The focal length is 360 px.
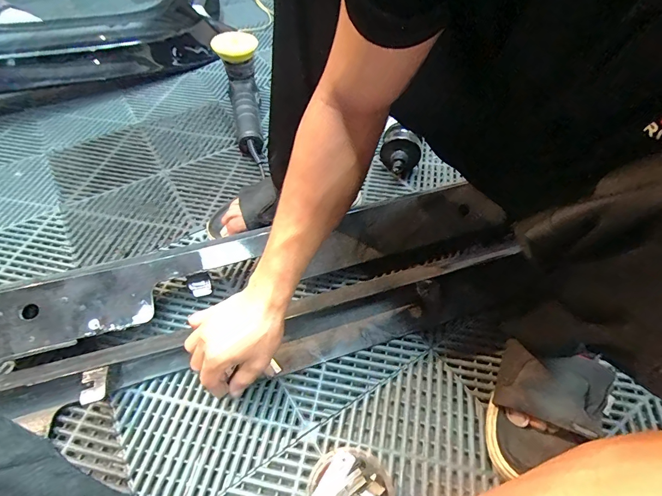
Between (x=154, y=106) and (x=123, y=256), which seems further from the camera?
(x=154, y=106)

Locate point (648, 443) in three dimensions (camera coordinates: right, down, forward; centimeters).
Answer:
(19.2, 11.9, 22.1)

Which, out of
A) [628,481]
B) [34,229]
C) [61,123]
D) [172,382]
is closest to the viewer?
[628,481]

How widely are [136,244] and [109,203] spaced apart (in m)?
0.129

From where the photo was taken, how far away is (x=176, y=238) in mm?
655

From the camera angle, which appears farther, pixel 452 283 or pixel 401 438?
pixel 452 283

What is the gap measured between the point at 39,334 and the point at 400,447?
476 millimetres

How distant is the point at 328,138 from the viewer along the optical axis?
0.362 meters

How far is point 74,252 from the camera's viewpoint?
2.075ft

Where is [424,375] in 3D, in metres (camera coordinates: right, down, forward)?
(0.126, 0.172, 0.493)

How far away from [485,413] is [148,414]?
0.426 m

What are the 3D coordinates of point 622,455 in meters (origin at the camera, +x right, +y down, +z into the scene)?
(0.176, 0.125, 0.220)

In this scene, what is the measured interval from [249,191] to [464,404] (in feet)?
1.496

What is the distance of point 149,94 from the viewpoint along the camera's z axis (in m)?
0.914

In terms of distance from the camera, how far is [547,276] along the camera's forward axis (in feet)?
1.844

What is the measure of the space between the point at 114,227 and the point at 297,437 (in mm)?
496

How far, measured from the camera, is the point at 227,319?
415 mm

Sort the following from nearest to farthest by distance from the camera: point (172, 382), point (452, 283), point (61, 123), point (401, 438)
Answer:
1. point (401, 438)
2. point (172, 382)
3. point (452, 283)
4. point (61, 123)

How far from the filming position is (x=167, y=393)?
0.480 meters

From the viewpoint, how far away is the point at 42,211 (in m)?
0.684

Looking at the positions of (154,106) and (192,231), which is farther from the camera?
(154,106)

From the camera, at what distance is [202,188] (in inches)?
28.61

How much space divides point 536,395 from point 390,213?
323 mm
